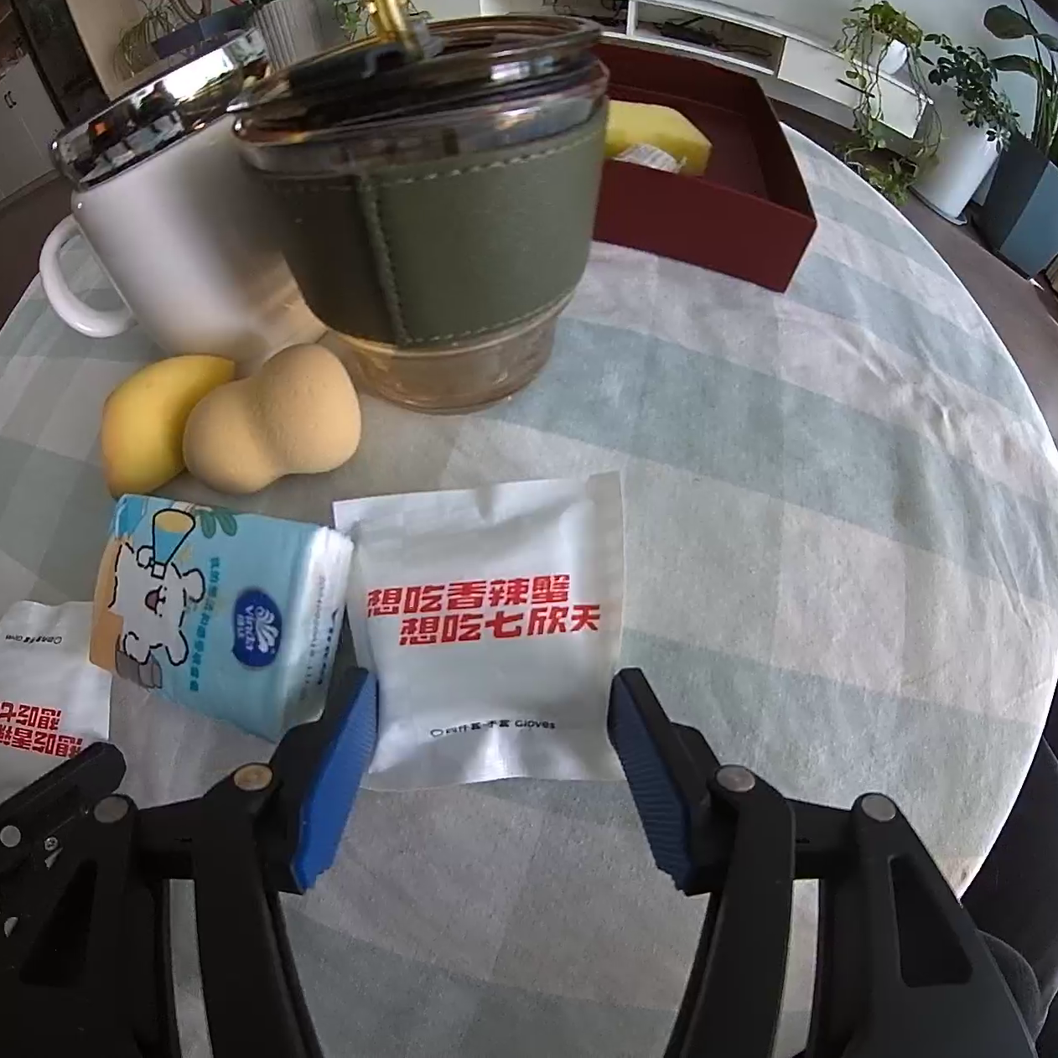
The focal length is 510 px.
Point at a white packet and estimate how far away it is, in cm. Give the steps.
Position in the image: (483, 602)
Endpoints: (476, 489), (505, 777)
Apparent span = √((505 − 476)² + (777 − 489)²) = 289 px
Physical span ≈ 7.5 cm
Depth = focal length × physical span / apparent span = 510 × 7.5 / 289 = 13.2 cm
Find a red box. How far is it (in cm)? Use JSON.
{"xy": [744, 220], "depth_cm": 15.3}
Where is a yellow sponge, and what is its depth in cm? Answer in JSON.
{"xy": [632, 125], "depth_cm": 19.1}
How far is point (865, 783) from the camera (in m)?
0.11
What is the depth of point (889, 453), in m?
0.15
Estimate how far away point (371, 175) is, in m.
0.07
